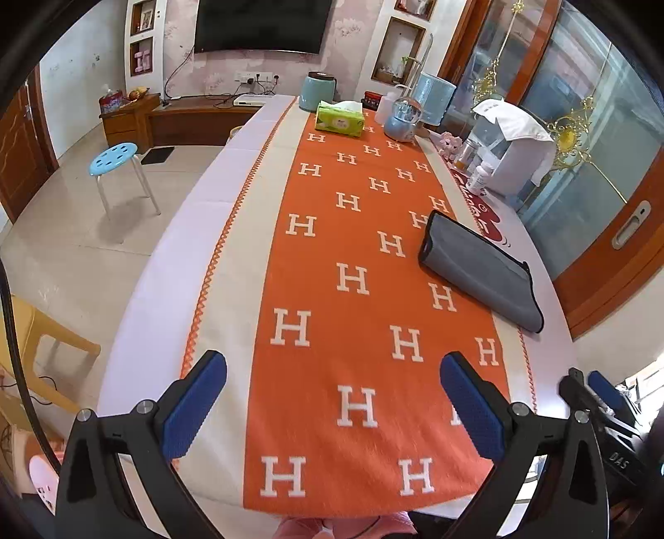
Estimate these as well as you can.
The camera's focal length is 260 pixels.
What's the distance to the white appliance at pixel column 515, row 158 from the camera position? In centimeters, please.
56.2 cm or so.

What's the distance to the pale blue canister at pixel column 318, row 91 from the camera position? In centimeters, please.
The pale blue canister at pixel column 318, row 91 sits about 65.8 cm away.

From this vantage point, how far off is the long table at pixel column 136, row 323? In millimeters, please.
It's about 253 mm away.

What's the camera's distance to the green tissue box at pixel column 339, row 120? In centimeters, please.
About 60.9 cm.

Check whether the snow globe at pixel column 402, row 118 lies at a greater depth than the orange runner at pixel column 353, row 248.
Yes

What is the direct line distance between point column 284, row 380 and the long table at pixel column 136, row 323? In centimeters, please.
It's about 20.4 cm.

